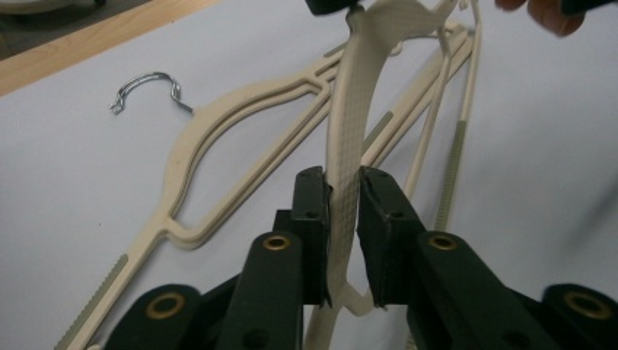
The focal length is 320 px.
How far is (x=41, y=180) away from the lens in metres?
0.218

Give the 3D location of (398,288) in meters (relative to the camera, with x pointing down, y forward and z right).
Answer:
(0.027, 0.074, 0.021)

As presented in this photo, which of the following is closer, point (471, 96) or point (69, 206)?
point (69, 206)

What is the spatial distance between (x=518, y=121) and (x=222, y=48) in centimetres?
25.2

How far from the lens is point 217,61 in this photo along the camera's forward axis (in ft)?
0.916

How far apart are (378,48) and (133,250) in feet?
0.562

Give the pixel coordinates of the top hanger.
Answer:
(349,124)

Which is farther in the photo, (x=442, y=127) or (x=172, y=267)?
(x=442, y=127)

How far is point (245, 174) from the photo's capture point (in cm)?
20.6

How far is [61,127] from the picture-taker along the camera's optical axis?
0.244 m

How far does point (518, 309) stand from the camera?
49 mm

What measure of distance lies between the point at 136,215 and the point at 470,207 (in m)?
0.208

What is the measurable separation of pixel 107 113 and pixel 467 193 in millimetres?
273

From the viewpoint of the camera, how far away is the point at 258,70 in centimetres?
27.1

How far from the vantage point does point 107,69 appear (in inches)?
11.02

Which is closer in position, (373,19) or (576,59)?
(373,19)

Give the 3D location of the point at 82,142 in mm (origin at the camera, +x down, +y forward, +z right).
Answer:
(-25, 235, -170)

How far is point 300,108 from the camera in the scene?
0.802ft
